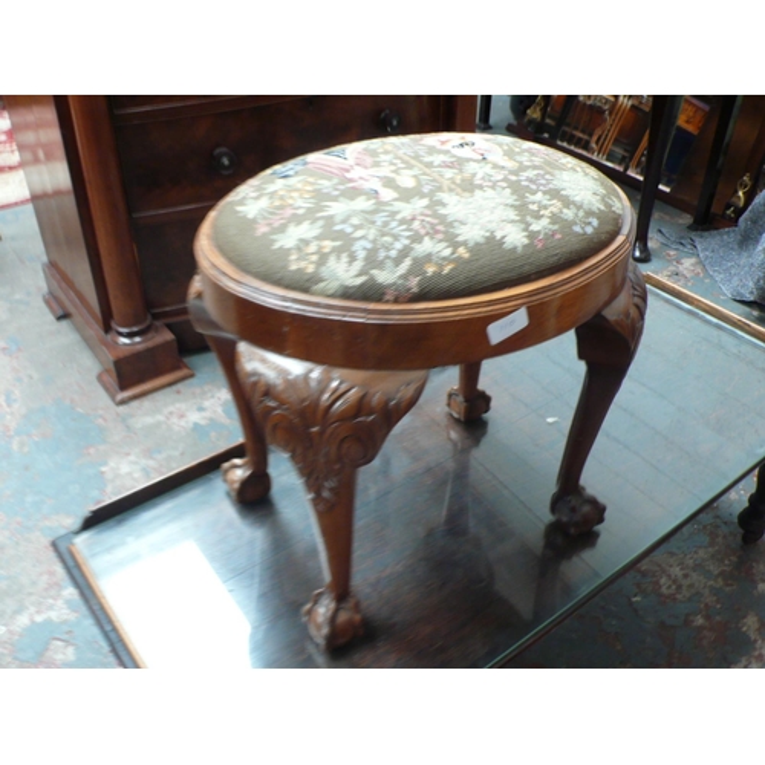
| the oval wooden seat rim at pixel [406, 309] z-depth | 120.7 centimeters. |
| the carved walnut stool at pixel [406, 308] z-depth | 120.7 centimeters. |
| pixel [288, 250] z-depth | 124.9 centimeters. |
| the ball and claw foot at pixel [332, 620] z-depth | 143.6 centimeters. |
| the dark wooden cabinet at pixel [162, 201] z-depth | 211.8 centimeters. |
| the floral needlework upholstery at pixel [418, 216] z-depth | 128.5 centimeters. |
